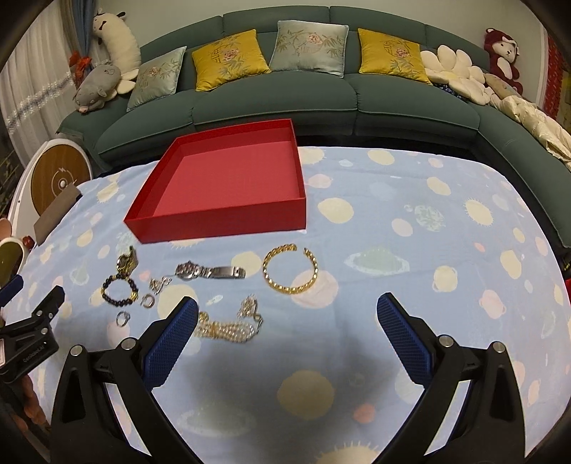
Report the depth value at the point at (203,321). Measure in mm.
196 mm

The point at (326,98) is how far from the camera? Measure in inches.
29.5 in

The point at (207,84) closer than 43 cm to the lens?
no

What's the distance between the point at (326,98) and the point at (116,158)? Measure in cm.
114.0 cm

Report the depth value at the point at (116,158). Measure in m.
0.920 m

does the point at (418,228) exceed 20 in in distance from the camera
no

